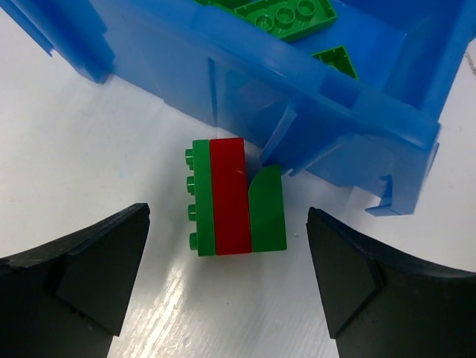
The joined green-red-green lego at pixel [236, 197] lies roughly 14 mm from the fingertips.
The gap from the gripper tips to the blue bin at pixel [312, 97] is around 81 mm.
